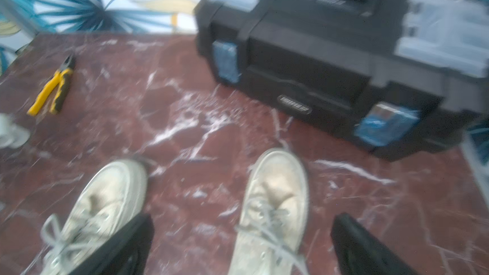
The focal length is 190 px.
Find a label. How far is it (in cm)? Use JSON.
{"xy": [284, 100], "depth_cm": 35.2}
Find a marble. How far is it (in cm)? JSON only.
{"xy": [148, 108], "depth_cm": 44.1}
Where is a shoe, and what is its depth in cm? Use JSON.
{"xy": [112, 197], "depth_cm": 31.4}
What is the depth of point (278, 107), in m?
0.388
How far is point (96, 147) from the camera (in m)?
0.406
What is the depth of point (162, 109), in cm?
43.7
